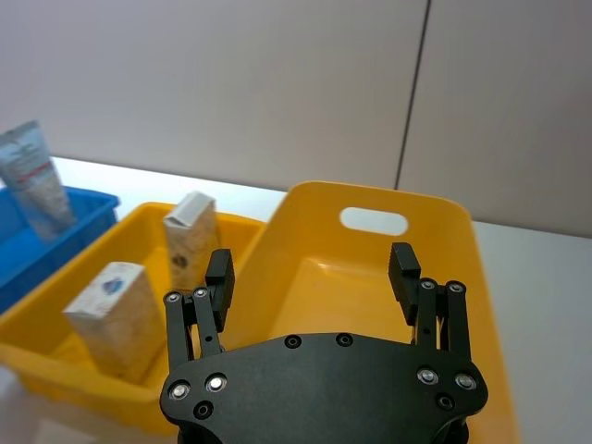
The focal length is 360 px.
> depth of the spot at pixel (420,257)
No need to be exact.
18 in or so.
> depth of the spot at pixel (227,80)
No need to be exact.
22 in or so.
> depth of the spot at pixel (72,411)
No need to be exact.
13 in or so.
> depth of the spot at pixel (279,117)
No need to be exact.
23 in or so.
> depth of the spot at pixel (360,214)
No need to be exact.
24 in or so.
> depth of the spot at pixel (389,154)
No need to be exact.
22 in or so.
